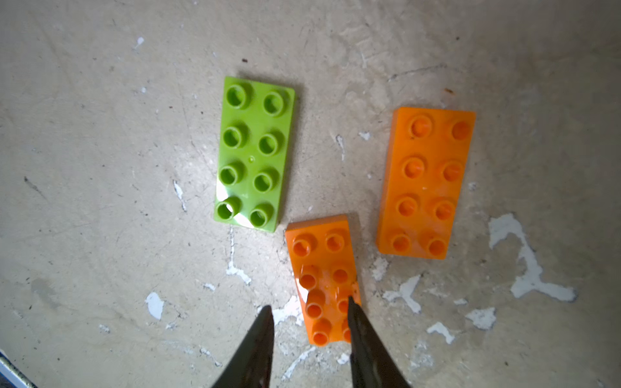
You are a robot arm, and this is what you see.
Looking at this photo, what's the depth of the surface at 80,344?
roughly 5.8 inches
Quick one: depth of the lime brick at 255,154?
roughly 3.9 inches
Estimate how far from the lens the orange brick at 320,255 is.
roughly 4.3 inches
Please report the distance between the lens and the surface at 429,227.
roughly 3.9 inches
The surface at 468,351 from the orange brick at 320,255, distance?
roughly 4.1 inches
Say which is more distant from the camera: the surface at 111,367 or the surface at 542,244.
the surface at 111,367
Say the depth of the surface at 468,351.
roughly 4.9 inches
